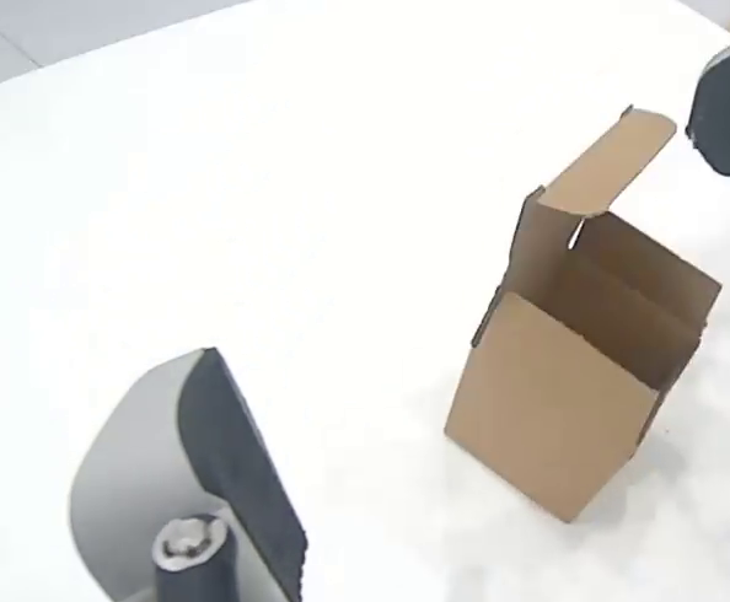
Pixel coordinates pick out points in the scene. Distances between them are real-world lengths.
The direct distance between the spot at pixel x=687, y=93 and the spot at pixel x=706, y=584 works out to 0.47 m.
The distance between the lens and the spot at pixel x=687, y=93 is 0.53 m.
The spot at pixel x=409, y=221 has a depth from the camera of 0.39 m.
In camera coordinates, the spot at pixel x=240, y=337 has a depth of 0.33 m.
